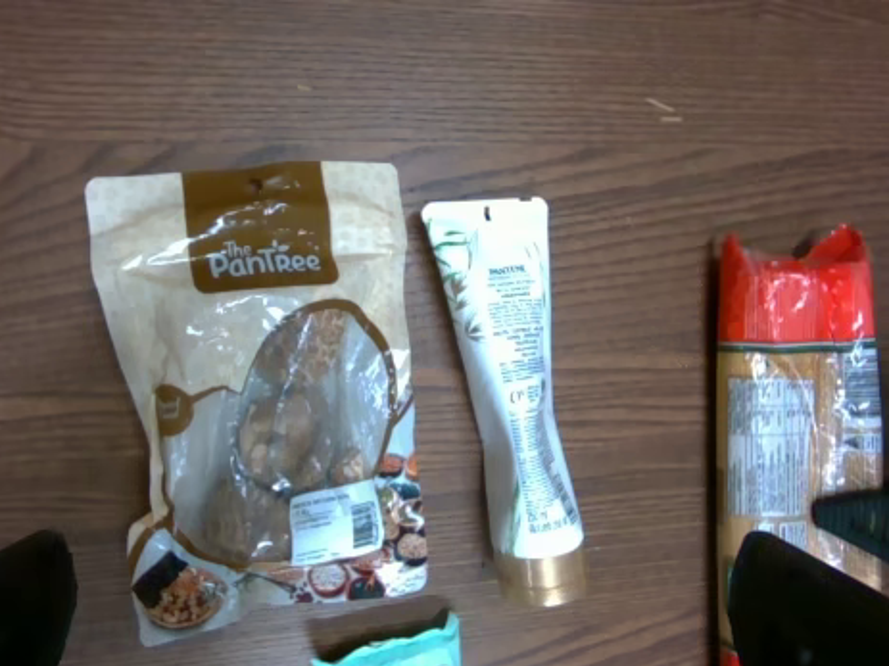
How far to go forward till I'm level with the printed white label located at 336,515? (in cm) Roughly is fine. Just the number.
17

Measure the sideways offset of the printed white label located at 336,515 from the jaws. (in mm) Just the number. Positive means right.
-28

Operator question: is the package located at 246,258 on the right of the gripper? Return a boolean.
false

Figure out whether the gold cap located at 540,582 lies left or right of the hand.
right

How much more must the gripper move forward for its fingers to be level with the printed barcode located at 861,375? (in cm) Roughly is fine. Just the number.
24

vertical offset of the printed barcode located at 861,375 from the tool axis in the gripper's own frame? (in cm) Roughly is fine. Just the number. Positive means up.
-10

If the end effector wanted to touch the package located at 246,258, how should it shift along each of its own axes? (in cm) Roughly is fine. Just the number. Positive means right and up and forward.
(-7, -2, 21)

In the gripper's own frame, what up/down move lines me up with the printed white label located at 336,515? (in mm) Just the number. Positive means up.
-142

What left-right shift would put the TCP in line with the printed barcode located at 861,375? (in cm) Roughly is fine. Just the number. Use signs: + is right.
27

